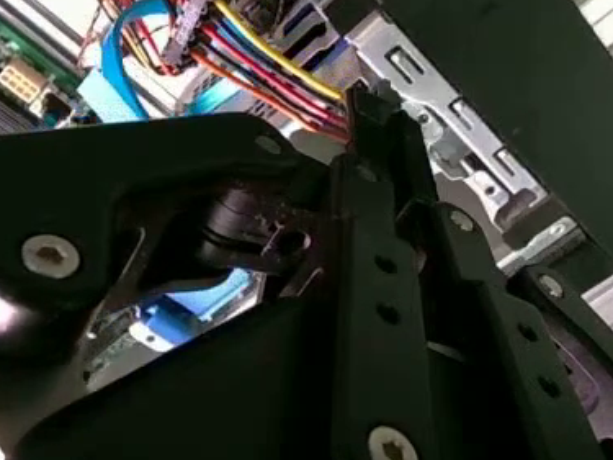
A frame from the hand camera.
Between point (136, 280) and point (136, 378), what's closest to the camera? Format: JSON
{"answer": "point (136, 378)"}
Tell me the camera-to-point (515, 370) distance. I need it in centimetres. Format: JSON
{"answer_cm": 8.5}
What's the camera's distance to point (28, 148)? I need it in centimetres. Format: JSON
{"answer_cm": 8.4}
